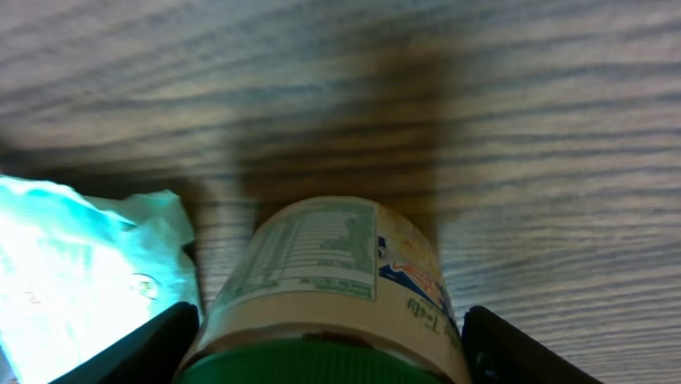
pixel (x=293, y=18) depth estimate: 0.098 m
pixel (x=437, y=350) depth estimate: 0.070 m
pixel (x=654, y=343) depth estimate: 0.132 m
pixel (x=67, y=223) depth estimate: 0.096 m
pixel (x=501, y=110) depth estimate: 0.104 m
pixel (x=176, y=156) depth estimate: 0.116 m
